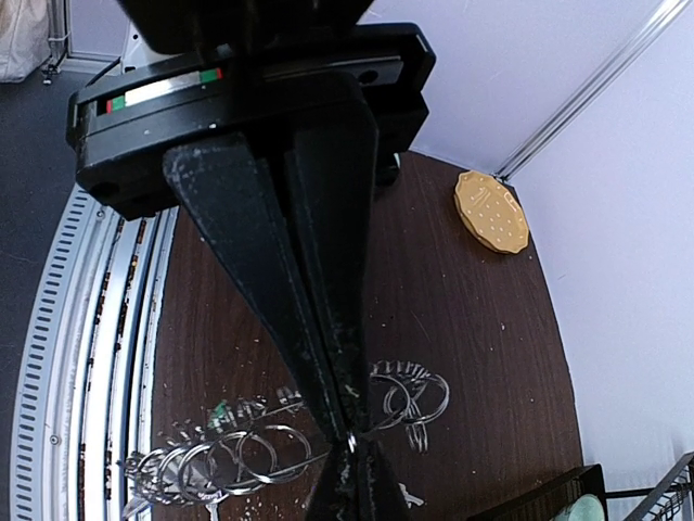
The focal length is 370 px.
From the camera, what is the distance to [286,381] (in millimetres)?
403

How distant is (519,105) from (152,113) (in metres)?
0.801

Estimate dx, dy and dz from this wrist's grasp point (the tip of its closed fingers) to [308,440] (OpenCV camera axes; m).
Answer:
(-0.051, 0.153, 0.290)

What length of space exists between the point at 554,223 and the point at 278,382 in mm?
651

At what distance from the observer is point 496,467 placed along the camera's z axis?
453 mm

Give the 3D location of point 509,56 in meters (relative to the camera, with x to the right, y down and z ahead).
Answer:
(0.301, -0.383, 0.588)

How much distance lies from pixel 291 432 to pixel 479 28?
2.259 ft

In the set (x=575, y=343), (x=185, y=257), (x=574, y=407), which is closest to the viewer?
(x=185, y=257)

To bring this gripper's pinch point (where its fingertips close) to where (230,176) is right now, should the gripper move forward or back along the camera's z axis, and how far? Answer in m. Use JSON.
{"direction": "back", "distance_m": 0.022}

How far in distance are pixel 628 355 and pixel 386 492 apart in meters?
0.665

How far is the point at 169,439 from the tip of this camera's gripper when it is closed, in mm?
324

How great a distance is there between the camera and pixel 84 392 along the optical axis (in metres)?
0.297

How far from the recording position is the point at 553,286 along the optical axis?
2.280ft

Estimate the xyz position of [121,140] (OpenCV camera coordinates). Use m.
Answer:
(-0.049, -0.025, 0.066)

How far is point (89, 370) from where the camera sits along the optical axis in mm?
310

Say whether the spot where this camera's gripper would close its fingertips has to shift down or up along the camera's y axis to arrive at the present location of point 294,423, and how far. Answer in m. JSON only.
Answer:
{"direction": "down", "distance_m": 0.133}

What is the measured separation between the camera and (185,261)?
1.371ft

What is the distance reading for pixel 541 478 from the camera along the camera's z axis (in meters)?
0.472

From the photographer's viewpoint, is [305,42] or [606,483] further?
[606,483]

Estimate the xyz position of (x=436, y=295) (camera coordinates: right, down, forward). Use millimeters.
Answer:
(131, 59, 557)

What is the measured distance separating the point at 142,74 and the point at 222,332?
1.200 ft

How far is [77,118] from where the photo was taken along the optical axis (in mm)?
66

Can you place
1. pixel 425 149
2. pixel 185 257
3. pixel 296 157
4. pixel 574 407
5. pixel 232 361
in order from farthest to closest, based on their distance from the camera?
pixel 425 149
pixel 574 407
pixel 185 257
pixel 232 361
pixel 296 157

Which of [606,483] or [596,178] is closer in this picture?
[606,483]

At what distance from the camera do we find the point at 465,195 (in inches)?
27.28

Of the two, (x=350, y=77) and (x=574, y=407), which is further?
(x=574, y=407)

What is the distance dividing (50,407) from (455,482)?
499 millimetres
